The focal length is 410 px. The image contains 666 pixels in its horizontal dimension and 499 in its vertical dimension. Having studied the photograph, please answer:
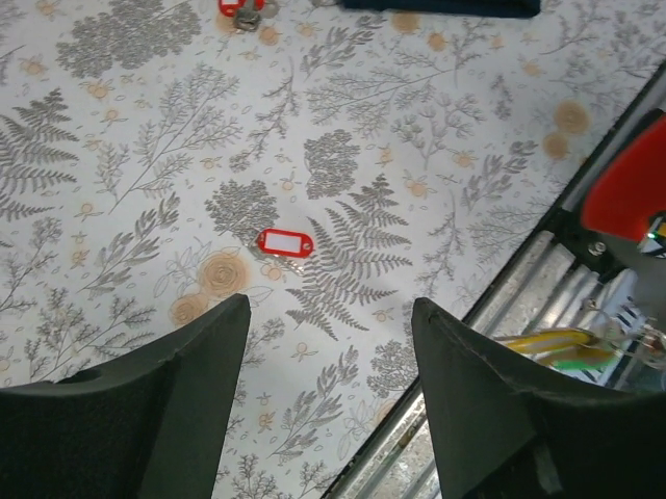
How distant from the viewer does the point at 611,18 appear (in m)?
0.460

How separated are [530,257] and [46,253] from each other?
0.426 m

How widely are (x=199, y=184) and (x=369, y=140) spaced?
0.532 feet

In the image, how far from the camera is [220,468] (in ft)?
1.023

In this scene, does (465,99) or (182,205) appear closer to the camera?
(182,205)

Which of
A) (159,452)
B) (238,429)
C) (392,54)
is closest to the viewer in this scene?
(159,452)

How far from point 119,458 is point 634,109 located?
55.4 centimetres

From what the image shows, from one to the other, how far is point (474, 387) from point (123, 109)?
383 mm

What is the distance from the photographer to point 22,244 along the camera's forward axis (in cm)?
32.3

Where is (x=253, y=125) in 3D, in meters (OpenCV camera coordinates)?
(-0.076, -0.119, 0.372)

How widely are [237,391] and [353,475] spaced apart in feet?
0.379

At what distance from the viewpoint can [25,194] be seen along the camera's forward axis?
0.331 metres

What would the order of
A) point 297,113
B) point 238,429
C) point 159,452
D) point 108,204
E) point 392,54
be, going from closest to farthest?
point 159,452 < point 238,429 < point 108,204 < point 297,113 < point 392,54

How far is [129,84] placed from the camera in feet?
1.191

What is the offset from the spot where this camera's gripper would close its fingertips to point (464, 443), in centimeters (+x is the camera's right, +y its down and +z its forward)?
(3.4, 2.5, -5.7)

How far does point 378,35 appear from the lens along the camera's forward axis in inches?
16.15

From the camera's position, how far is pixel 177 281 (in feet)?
1.099

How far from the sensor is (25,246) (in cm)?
32.3

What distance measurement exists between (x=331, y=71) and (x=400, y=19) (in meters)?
0.100

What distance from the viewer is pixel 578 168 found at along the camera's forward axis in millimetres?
413

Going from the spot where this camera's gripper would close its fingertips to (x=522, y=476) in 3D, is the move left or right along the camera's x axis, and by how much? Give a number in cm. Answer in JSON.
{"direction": "right", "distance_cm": 3.5}

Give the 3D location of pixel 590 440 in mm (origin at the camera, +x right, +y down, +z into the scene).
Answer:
(33, 24, 52)

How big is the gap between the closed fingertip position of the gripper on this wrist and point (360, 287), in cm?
20.8

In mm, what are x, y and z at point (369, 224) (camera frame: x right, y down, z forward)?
(31, -28, 368)

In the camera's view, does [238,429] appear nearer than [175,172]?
Yes

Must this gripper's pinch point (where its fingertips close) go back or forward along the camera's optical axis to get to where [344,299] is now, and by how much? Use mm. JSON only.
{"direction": "forward", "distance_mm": 202}

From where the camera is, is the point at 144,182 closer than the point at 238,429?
No
